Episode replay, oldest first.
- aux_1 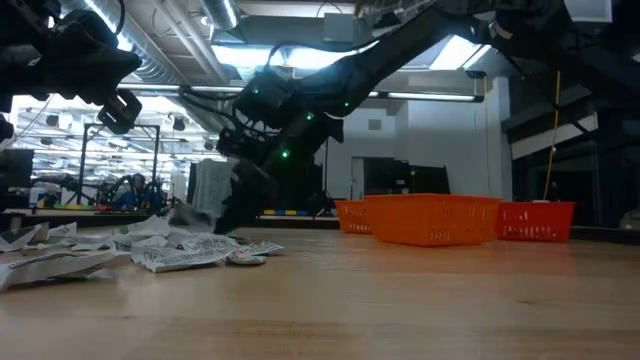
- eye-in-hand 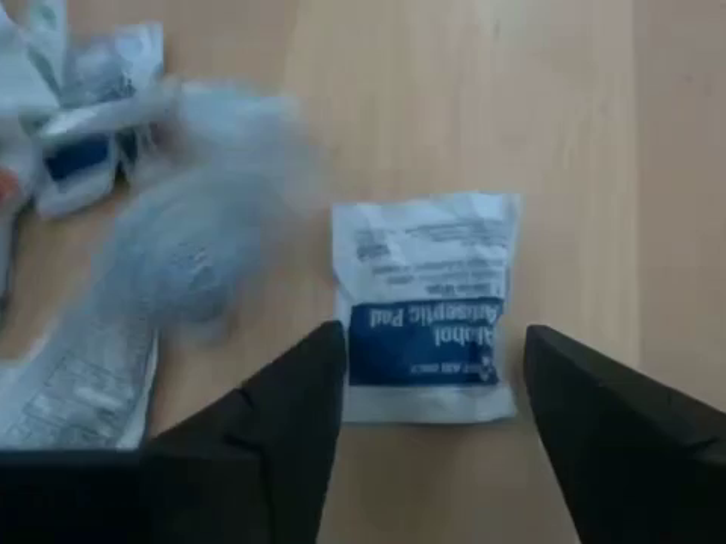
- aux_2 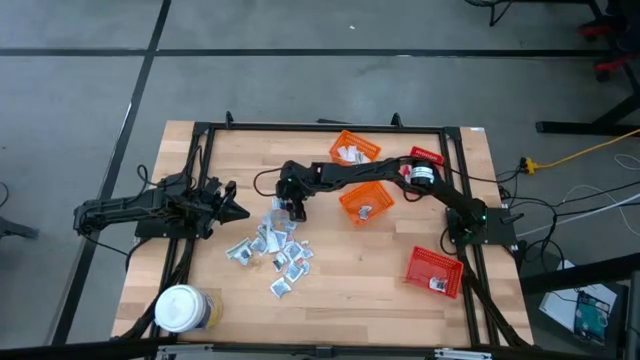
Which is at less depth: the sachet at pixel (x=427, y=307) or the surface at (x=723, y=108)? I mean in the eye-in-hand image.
the sachet at pixel (x=427, y=307)
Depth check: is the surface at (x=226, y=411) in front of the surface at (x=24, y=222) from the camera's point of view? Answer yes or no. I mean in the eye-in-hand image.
yes
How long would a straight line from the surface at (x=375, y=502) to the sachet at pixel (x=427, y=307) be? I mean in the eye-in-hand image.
around 0.042m
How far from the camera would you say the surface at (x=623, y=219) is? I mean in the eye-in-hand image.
around 0.121m
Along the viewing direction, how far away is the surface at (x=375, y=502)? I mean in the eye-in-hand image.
around 0.102m
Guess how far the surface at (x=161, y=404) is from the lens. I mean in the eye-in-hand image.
around 0.109m
